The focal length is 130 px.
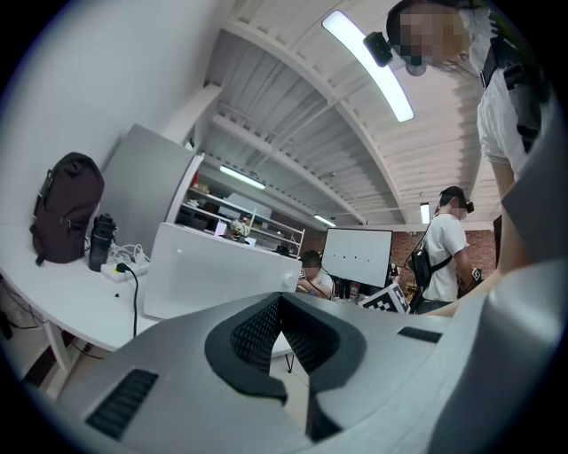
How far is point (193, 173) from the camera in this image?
0.760 meters

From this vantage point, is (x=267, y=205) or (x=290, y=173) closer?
(x=290, y=173)

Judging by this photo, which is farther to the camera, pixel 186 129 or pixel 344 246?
pixel 344 246

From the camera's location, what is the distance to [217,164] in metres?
3.252

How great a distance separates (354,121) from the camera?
1296 mm

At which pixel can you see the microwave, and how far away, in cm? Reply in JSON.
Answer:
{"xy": [213, 278], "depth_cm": 32.4}

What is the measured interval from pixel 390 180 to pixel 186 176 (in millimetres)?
2998

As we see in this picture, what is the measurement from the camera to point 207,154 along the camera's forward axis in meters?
3.067

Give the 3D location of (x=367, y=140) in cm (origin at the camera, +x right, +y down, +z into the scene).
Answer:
(117.2, -117.9, 148.3)

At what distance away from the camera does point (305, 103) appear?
141.1 centimetres

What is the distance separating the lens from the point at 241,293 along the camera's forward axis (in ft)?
1.194

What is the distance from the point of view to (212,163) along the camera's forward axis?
318.1cm

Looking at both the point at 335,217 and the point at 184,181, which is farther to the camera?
the point at 335,217

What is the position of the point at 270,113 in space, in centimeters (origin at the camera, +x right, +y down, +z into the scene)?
(-19.6, -172.2, 168.2)

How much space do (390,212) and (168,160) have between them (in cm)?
495.8

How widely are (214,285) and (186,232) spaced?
0.160 meters

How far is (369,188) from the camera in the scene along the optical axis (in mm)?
2839

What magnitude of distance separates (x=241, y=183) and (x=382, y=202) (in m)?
4.178
